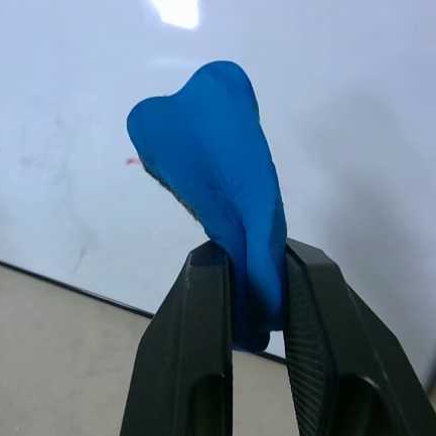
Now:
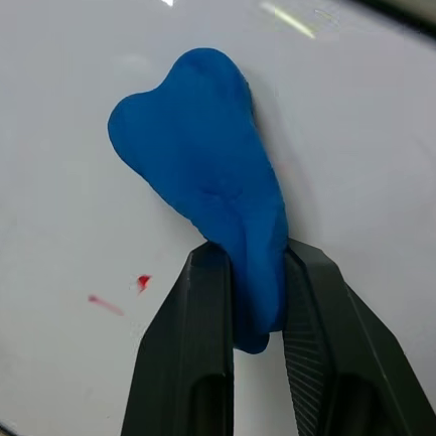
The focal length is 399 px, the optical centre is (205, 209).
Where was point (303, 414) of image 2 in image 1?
on the gripper
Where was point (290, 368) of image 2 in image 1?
on the gripper
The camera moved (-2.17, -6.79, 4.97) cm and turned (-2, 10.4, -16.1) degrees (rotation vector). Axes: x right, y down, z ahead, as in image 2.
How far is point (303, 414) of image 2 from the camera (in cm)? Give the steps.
Match in image 1: it moves with the camera, so can't triangulate
Depth by eye ≈ 7.2 cm
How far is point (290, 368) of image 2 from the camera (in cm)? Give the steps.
Match in image 1: it moves with the camera, so can't triangulate
Depth by eye ≈ 8.0 cm
